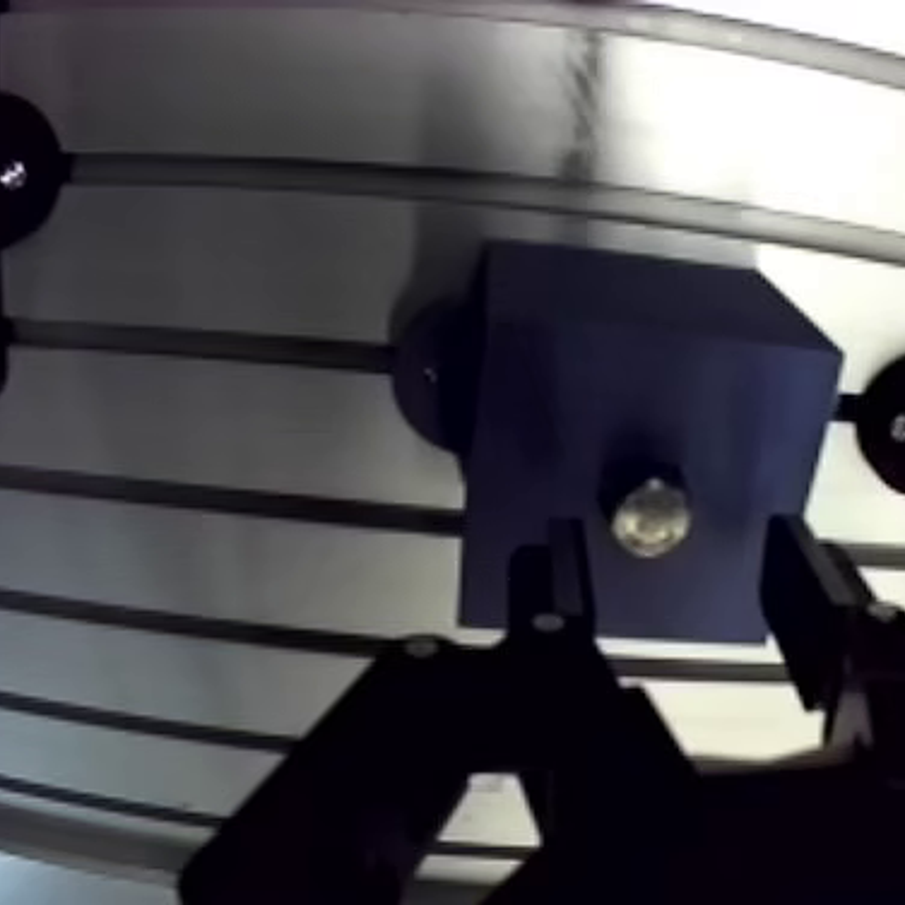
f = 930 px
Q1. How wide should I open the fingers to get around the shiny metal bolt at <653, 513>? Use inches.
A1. 0.6 inches

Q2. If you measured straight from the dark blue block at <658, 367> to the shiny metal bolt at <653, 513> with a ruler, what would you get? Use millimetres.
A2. 30 millimetres

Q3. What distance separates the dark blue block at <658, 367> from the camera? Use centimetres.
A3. 18.1 centimetres

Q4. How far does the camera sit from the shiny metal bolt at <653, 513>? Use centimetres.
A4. 18.6 centimetres

